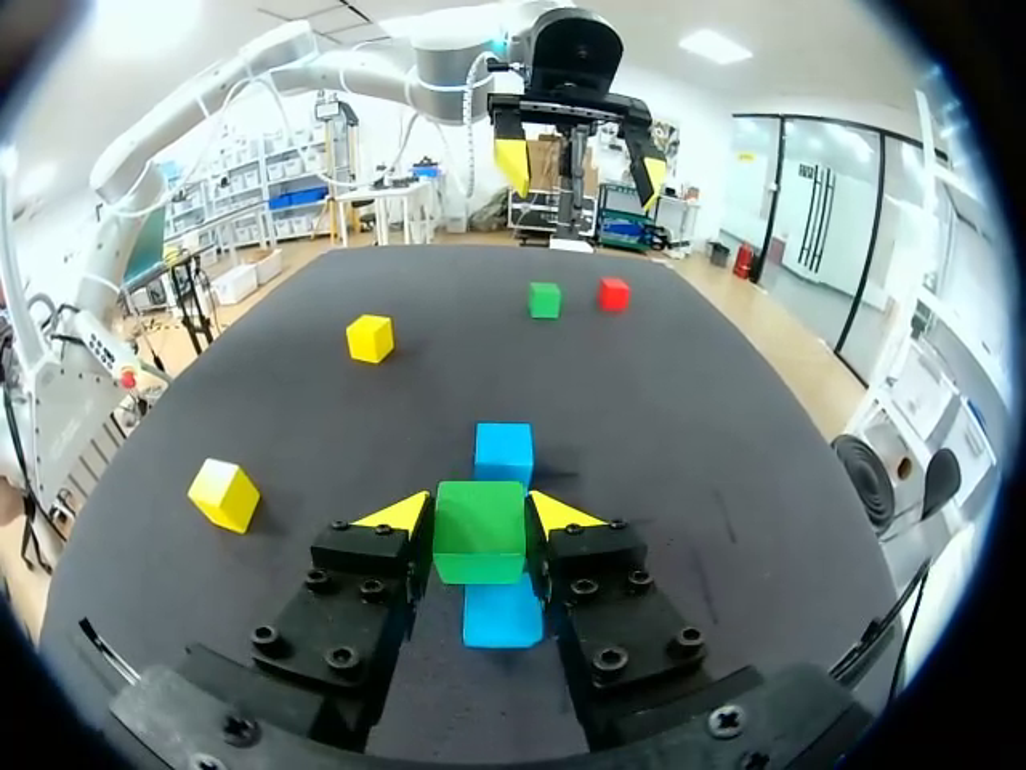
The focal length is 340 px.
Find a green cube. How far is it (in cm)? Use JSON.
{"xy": [478, 514], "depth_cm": 9.9}
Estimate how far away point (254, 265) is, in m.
2.348
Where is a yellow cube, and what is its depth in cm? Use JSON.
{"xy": [369, 336], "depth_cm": 27.2}
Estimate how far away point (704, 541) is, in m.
0.150
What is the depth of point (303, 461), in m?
0.193
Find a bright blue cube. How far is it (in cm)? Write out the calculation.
Pixel: (504, 448)
Edge pixels: (475, 457), (533, 457)
Apparent size = 533 - 475 = 58 px
Physical size: about 3.0 cm
Distance from the camera = focal length * physical size / apparent size = 340 * 3.0 / 58 = 17.6 cm
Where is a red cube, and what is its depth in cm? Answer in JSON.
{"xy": [614, 292], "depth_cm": 37.9}
